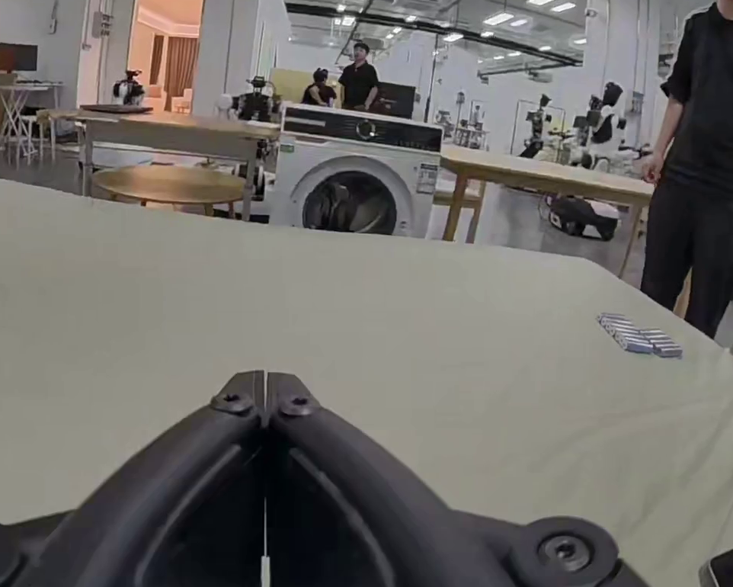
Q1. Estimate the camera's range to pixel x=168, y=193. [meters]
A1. 1.59m

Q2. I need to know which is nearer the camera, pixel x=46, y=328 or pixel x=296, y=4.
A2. Pixel x=46, y=328

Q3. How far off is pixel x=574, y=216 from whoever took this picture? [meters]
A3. 4.00m

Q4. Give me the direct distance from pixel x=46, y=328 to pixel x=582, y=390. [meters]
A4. 0.68m

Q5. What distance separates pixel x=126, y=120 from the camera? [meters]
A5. 1.34m

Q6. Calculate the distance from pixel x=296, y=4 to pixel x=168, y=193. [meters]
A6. 7.43m

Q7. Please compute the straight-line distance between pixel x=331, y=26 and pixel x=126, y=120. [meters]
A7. 7.18m

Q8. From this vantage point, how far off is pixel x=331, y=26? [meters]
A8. 7.06m

